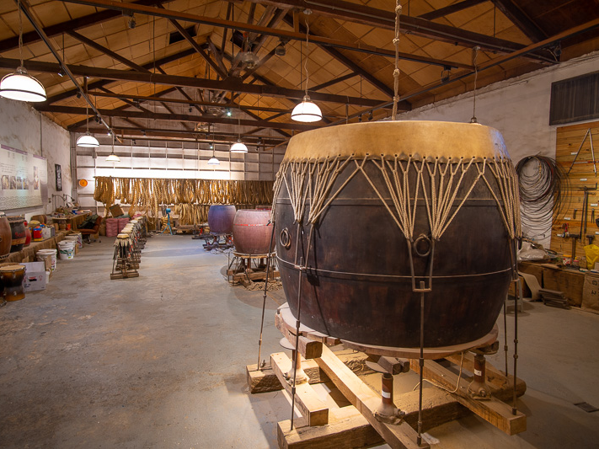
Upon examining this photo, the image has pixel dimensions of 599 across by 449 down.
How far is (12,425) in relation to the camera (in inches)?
90.4

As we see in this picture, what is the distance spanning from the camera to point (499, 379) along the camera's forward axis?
243 centimetres

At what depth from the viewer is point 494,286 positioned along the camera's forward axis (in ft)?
5.76

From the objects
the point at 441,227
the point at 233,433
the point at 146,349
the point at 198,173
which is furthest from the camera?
the point at 198,173

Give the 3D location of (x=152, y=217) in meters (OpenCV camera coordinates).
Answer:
(-6.44, -0.30, 15.06)

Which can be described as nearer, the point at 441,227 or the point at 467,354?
the point at 441,227

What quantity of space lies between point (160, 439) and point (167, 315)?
247 centimetres

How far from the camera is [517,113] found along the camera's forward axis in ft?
21.0

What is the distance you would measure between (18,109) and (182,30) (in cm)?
445

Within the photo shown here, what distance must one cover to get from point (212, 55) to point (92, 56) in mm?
4052

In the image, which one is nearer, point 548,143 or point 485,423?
point 485,423

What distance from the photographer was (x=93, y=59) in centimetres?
768

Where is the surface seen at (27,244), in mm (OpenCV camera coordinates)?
(-5234, 389, 6576)

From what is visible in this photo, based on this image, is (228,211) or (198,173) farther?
(198,173)

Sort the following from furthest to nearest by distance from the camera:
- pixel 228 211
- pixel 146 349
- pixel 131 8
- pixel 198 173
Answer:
pixel 198 173 > pixel 228 211 > pixel 131 8 > pixel 146 349

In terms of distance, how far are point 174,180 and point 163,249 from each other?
6.14 metres

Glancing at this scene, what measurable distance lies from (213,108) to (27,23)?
6059mm

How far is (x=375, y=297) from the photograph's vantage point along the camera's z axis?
1648 millimetres

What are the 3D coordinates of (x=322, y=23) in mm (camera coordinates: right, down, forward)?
(513, -4560, 7789)

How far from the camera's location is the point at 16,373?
296 cm

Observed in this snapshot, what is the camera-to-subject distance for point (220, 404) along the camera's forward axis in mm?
2559

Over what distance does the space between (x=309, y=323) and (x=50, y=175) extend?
475 inches

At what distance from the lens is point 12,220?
19.6 feet
